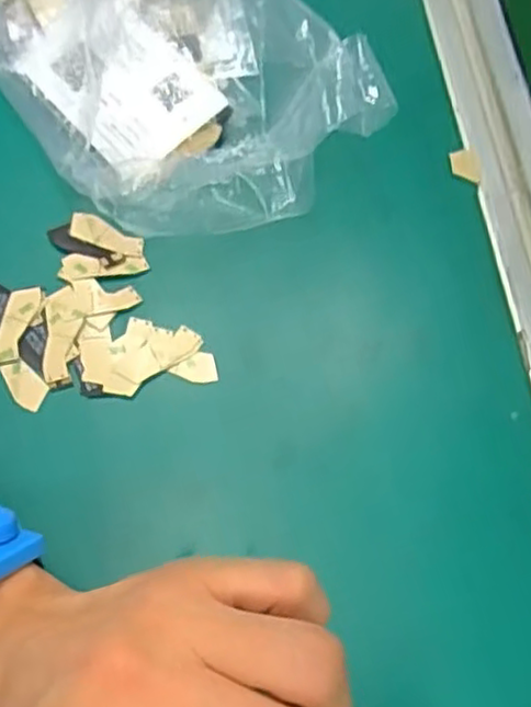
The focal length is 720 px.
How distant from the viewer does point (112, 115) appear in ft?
1.196

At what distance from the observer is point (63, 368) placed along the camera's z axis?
1.018 feet

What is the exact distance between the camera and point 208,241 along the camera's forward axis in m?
0.341

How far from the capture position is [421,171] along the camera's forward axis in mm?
362

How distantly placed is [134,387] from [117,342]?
0.073 feet

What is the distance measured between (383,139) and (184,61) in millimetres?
100

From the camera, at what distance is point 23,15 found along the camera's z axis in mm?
389

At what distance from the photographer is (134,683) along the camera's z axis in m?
0.143

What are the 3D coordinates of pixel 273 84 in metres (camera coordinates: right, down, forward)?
(0.002, -0.111, 0.356)

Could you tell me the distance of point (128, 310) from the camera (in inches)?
12.83

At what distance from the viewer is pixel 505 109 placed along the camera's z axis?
0.387 meters

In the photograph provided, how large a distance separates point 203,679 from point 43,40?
32.5 centimetres

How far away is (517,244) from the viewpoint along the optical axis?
350 millimetres

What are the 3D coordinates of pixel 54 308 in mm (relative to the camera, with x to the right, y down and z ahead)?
(-93, -16, 323)

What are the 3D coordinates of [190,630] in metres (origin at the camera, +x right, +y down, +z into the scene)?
(-0.018, 0.065, 0.157)
